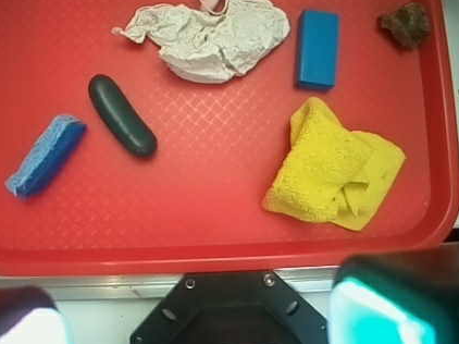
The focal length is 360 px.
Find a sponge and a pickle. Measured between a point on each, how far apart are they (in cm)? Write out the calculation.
Sponge: pixel (46, 155), depth ~ 26.0 cm
Pickle: pixel (122, 114), depth ~ 27.3 cm
Gap in the image plane ~ 6.2 cm
Depth gap = 27.3 - 26.0 = 1.3 cm
Straight-line distance = sqrt(gap in the image plane**2 + depth gap**2) = sqrt(6.2**2 + 1.3**2) = 6.3 cm
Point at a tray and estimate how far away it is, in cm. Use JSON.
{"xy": [200, 231], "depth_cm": 28.6}
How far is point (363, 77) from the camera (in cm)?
30.0
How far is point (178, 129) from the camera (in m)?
0.291
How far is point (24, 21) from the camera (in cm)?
29.6
